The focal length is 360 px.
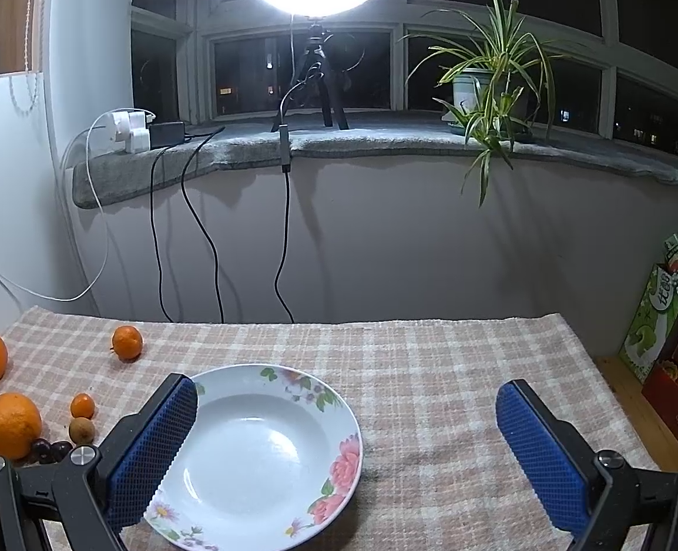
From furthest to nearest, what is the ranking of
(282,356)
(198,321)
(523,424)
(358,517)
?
(198,321), (282,356), (358,517), (523,424)

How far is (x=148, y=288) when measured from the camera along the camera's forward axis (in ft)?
2.029

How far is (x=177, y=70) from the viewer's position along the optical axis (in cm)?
103.1

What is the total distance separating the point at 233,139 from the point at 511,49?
470 millimetres

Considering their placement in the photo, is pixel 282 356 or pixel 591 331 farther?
pixel 591 331

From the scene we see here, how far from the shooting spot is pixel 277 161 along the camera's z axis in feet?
1.651

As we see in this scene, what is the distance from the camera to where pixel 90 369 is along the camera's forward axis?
0.335 meters

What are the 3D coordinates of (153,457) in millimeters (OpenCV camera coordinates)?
(-47, 46, 75)

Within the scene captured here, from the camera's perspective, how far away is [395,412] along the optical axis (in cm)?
30.0

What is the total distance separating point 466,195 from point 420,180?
7.7 centimetres

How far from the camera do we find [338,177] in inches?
20.30

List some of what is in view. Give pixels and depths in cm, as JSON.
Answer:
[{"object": "floral plate", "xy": [253, 452], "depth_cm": 25.7}]

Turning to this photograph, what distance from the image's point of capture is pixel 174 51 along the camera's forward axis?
3.256 ft

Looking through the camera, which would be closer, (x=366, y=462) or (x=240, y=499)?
(x=240, y=499)

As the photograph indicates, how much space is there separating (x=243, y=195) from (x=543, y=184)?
47.8cm

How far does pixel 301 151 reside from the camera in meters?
0.485

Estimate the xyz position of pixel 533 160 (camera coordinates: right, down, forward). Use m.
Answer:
(0.304, -0.180, 0.486)

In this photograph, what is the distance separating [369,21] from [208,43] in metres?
0.574
